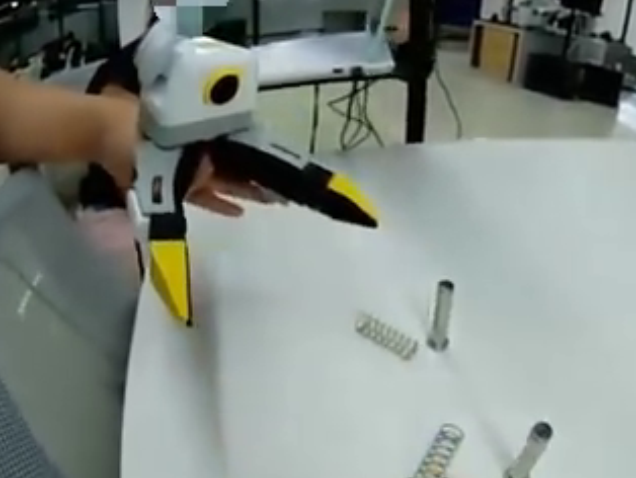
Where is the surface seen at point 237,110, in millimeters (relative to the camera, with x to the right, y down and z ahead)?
(-58, -90, 290)

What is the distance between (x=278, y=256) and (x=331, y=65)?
262 millimetres

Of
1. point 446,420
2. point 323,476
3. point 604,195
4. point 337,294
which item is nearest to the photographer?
point 323,476

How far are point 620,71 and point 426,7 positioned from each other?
5.199 metres

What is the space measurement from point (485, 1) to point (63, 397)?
6.836 metres

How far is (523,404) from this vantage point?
25.3 cm

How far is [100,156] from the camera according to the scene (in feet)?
0.984

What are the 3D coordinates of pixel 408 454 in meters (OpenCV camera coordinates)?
(0.051, 0.131, 0.235)

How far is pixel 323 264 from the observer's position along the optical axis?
41.5 cm

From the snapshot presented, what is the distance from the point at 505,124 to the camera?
3334 millimetres

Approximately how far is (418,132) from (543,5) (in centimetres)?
554.5

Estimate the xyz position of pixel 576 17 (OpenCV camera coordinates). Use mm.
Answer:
(2896, -2888, 4070)

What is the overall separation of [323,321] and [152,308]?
0.543 ft

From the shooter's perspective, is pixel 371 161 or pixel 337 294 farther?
pixel 371 161

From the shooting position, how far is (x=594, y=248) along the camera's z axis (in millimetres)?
407

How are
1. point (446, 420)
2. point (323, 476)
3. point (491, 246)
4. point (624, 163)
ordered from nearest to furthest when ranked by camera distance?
point (323, 476)
point (446, 420)
point (491, 246)
point (624, 163)

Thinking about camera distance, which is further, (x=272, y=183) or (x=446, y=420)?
(x=272, y=183)

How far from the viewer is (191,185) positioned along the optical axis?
31.4 centimetres

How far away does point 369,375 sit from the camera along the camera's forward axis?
0.960 feet

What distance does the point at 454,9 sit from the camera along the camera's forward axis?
5.444m

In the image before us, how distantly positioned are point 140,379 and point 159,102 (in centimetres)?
20.4

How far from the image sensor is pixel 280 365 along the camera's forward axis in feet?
1.017
